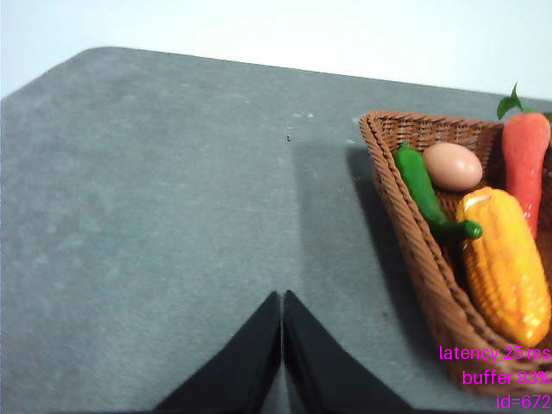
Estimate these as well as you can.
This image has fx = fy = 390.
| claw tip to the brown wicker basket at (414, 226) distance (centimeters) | 15.1 |
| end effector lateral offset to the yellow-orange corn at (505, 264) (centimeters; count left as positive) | -13.8 |
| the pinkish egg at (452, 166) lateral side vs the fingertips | right |
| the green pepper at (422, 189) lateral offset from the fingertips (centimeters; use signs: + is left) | -12.0 |
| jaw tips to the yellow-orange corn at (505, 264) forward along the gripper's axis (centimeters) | 11.3 |
